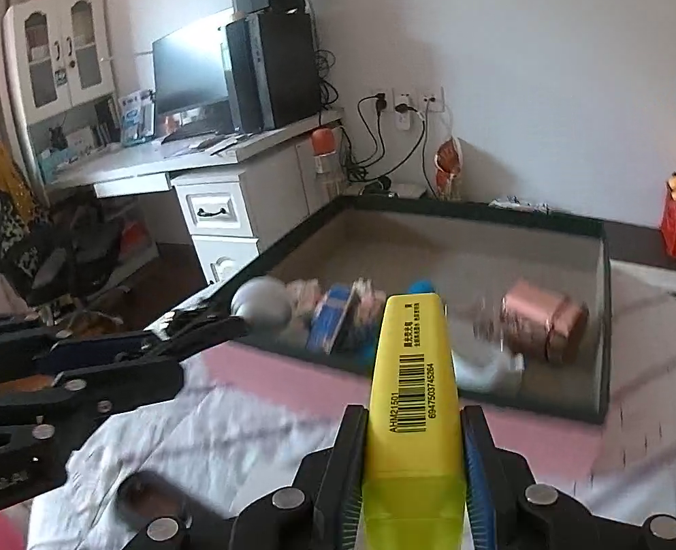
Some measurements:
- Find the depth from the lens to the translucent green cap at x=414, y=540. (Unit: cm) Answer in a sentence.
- The range from the camera to the translucent green cap at x=414, y=540 is 8.6 cm.
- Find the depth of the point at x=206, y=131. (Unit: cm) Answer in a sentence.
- The range from the camera to the point at x=206, y=131 is 144.3 cm.
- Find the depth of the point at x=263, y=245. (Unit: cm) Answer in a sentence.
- The range from the camera to the point at x=263, y=245 is 118.5 cm.
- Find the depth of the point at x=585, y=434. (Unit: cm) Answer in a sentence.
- The range from the camera to the point at x=585, y=434 is 16.4 cm.
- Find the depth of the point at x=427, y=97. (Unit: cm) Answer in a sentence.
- The range from the camera to the point at x=427, y=97 is 123.4 cm.
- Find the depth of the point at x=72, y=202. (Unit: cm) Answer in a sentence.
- The range from the camera to the point at x=72, y=202 is 187.6 cm.
